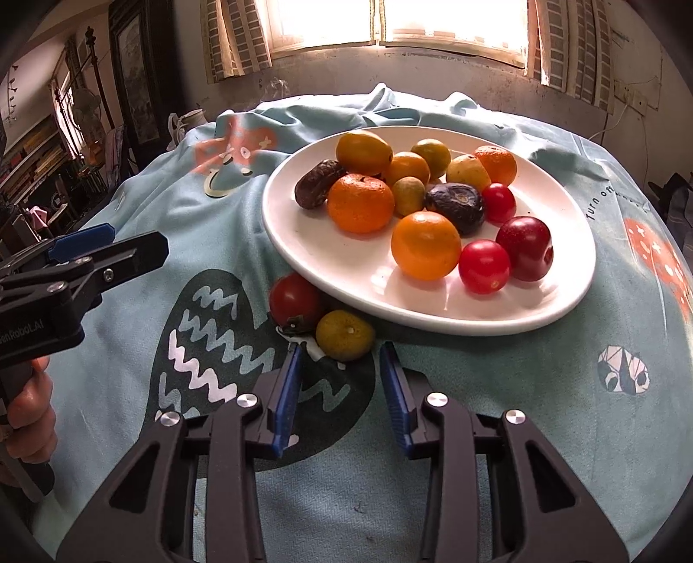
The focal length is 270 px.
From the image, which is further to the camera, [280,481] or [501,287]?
[501,287]

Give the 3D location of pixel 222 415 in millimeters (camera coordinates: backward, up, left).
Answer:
(-67, -40, 36)

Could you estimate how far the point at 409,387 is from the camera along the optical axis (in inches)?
3.36

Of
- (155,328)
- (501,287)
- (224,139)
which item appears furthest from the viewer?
(224,139)

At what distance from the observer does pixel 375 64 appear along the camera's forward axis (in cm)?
75.4

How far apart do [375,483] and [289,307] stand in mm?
92

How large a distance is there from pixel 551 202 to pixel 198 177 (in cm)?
37.3

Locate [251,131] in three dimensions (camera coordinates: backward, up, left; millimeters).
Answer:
(-301, 203, 123)

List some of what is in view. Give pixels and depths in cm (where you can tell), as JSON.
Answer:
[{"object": "red tomato", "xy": [296, 302], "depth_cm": 12.8}, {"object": "white oval plate", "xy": [342, 277]}, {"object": "small yellow-green fruit", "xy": [345, 334], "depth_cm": 11.7}]

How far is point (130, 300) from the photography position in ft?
0.558

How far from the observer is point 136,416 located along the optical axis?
4.30 inches

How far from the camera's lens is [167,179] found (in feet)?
0.881

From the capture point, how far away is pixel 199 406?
11.8cm

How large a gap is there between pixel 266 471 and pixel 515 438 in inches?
4.06

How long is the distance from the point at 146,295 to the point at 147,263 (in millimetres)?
100

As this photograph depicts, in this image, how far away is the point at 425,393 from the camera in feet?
0.269

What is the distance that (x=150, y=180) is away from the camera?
10.84 inches

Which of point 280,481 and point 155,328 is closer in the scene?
point 280,481
